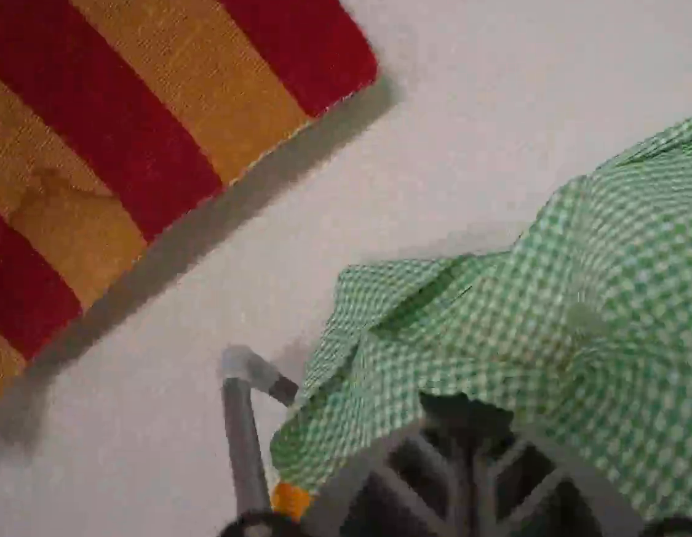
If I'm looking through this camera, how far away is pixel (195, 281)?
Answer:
~34.5 cm
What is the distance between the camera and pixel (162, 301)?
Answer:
~34.8 cm
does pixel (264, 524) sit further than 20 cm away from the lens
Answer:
no
